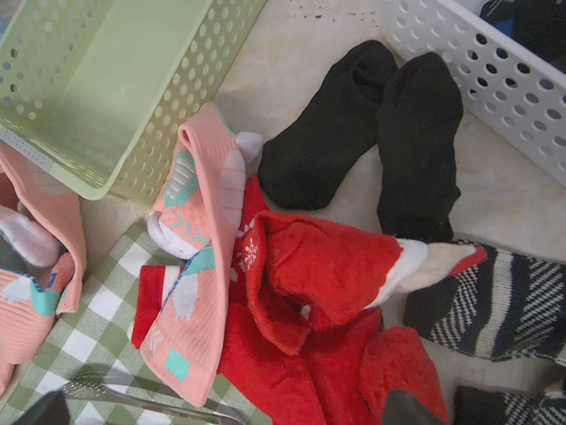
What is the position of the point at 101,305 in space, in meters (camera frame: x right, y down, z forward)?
(-0.171, 0.082, 0.279)

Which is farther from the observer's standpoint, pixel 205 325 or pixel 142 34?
pixel 142 34

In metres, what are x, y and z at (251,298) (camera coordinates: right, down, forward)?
(-0.022, 0.052, 0.209)

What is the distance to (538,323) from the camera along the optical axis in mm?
252

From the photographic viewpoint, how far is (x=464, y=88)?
0.27 meters

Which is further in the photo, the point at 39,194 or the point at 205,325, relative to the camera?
the point at 39,194

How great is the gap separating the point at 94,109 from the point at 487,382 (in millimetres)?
428

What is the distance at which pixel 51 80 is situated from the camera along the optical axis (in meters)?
0.33

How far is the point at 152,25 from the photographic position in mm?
354

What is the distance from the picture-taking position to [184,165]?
10.85 inches

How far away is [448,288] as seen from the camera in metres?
0.26

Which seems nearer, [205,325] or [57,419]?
[57,419]

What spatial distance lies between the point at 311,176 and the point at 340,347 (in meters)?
0.13

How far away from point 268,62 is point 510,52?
19.1 cm

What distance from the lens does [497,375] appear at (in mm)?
255

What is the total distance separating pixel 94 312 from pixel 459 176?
33.2cm

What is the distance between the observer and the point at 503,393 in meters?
0.25
